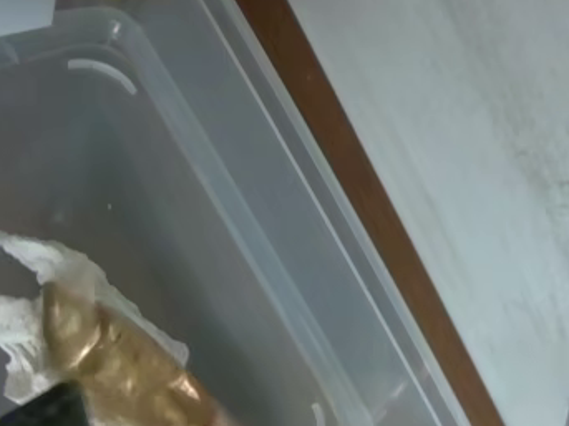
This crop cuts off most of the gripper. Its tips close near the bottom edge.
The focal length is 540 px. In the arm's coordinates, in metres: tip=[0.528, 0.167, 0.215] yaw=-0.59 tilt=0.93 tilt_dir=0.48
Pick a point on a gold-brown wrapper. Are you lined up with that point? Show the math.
Gold-brown wrapper: at (143, 393)
Going straight down, the gripper lands at: (125, 401)
Gap right in the picture ≈ 0.006 m
Gap up in the picture ≈ 0.003 m
Picture right, in the arm's axes = (cos(yaw), sin(yaw)) = (cos(-0.59), sin(-0.59)) = (0.831, -0.556)
Picture up, in the arm's axes = (-sin(yaw), cos(yaw)) = (0.556, 0.831)
Move = gap right × picture right + gap up × picture up = 0.006 × (0.831, -0.556) + 0.003 × (0.556, 0.831) = (0.007, -0.001) m
Goal = tip + move = (0.528, 0.167) + (0.007, -0.001) = (0.535, 0.166) m
Length of the move = √(0.007² + (-0.001)²) = 0.007 m
Lined up (within 0.02 m)? 0.007 < 0.02, so yes
